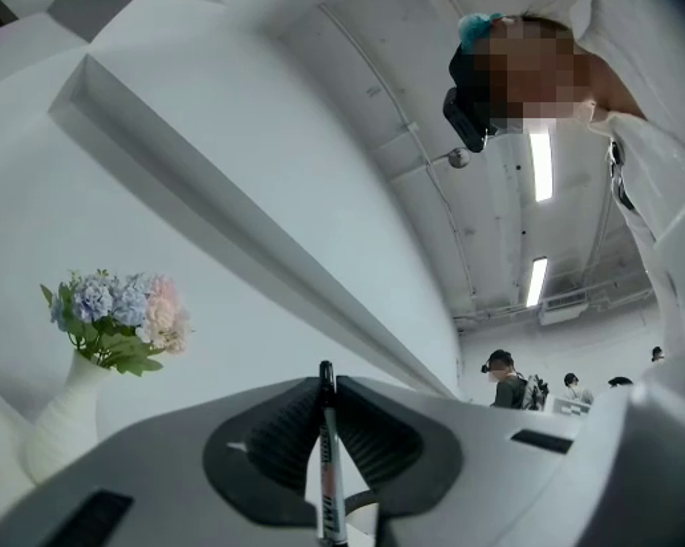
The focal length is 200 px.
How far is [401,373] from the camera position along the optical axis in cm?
147.9

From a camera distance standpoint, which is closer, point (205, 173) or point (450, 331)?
point (205, 173)

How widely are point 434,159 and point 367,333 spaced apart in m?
1.748

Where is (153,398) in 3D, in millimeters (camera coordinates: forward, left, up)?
(303, 441, -294)

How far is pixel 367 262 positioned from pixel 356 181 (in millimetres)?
593

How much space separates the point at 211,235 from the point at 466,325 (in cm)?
502.3

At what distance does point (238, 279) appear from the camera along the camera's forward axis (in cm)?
59.1

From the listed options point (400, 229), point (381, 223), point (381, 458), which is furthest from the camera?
point (400, 229)

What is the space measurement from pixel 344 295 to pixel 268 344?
1.238 feet

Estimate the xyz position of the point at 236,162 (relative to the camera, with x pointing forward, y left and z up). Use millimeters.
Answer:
(509, 306, 335)

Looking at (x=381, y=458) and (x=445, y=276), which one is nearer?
(x=381, y=458)

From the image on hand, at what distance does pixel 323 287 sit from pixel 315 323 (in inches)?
6.27

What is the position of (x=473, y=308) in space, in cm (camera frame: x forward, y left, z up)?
(369.6, -266.3, -68.6)

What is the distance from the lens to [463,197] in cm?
220.8

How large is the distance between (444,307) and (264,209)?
3.269 metres

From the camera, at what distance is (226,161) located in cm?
48.0

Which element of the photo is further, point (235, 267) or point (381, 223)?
point (381, 223)

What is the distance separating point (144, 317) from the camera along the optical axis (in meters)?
0.153

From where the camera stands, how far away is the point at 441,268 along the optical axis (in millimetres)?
3017

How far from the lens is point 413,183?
2050 millimetres

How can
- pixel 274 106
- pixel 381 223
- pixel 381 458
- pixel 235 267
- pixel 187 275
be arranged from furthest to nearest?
pixel 381 223
pixel 274 106
pixel 235 267
pixel 187 275
pixel 381 458

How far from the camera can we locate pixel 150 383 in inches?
12.26

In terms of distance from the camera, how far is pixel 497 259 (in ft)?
9.167
